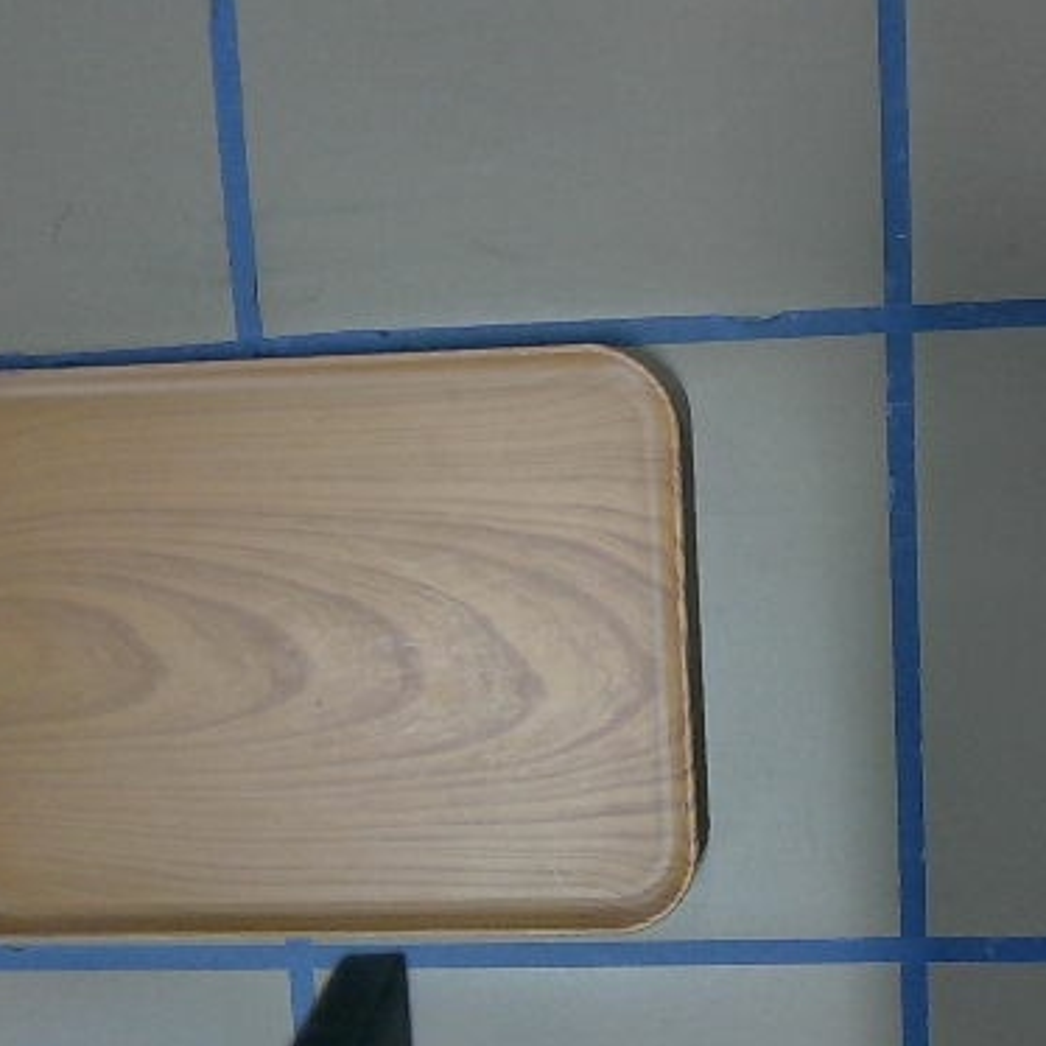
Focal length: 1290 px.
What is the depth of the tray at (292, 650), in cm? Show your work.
Actual size ≈ 22.5 cm
Edges: (277, 363), (301, 933)
Size in pixels = √((301 − 277)² + (933 − 363)²) = 571 px
Depth = focal length × actual size / size in pixels = 1290 × 22.5 / 571 = 50.8 cm
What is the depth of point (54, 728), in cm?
51.1
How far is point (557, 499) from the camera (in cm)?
48.6
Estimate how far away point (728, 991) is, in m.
0.51
